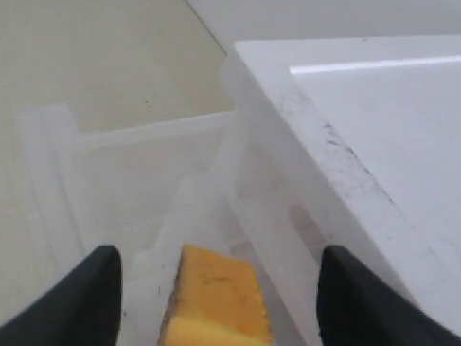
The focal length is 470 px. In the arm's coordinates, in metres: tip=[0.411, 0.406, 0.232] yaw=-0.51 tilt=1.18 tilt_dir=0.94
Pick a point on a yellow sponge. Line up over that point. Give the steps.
Yellow sponge: at (211, 319)
Where the gripper would land: below the image
Offset right in the image ≈ -0.002 m
Offset up in the image ≈ -0.011 m (as if seen from straight overhead; perspective puts the point's pixel above the landing spot)
Image right, in the arm's axes = (cos(yaw), sin(yaw)) = (cos(-0.51), sin(-0.51)) = (0.873, -0.488)
Image up, in the arm's axes = (-sin(yaw), cos(yaw)) = (0.488, 0.873)
Move = offset right * image right + offset up * image up = -0.002 * (0.873, -0.488) + (-0.011) * (0.488, 0.873) = (-0.007, -0.009) m
New position = tip + move = (0.411, 0.406) + (-0.007, -0.009) = (0.404, 0.397) m
Length of the move = sqrt((-0.007)^2 + (-0.009)^2) = 0.011 m
Lined up to begin with (within 0.02 m)? 0.011 < 0.02, so yes
